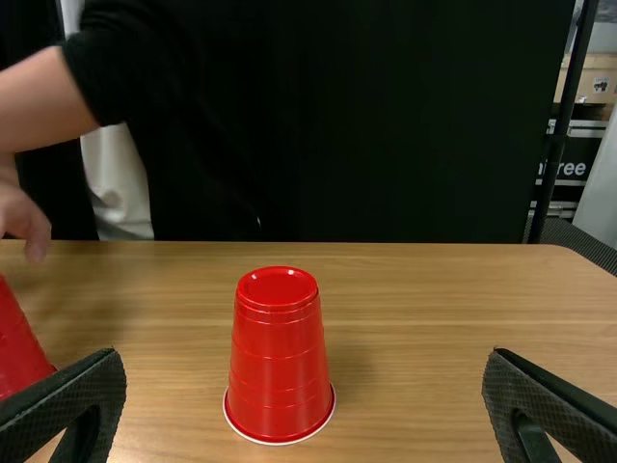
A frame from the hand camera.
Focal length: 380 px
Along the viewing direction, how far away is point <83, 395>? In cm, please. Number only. 7.8
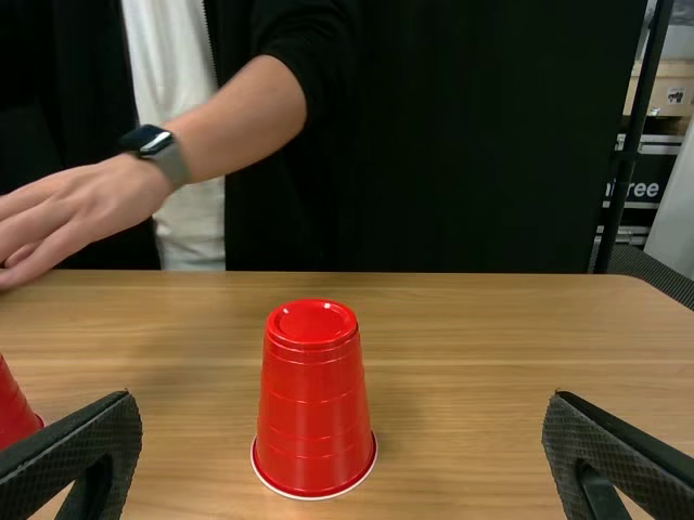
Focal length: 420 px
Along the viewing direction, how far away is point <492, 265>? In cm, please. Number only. 87.0
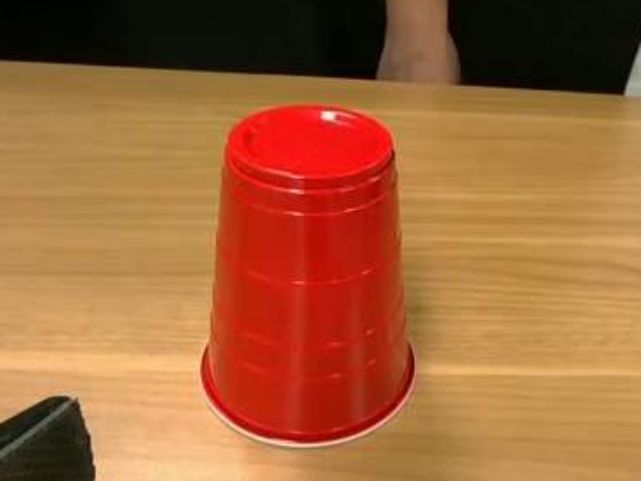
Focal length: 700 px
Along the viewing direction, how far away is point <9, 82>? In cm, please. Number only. 57.5
